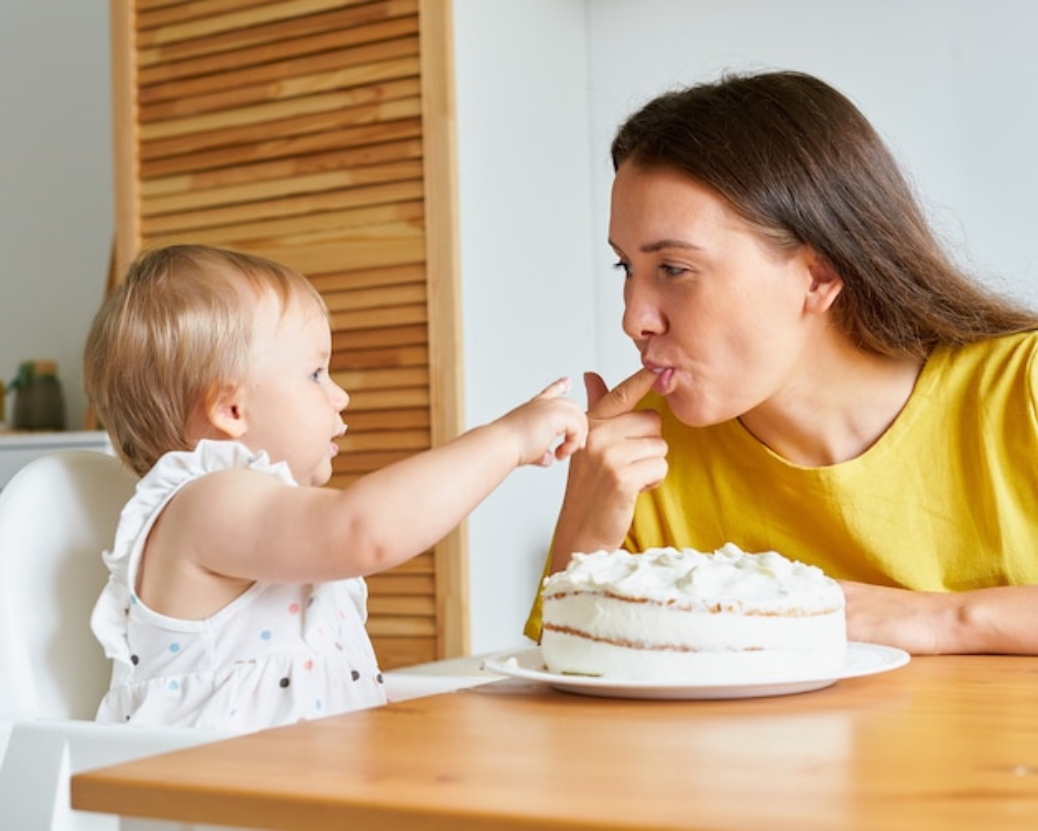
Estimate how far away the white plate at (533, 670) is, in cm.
87.8
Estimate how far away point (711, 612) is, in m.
0.895
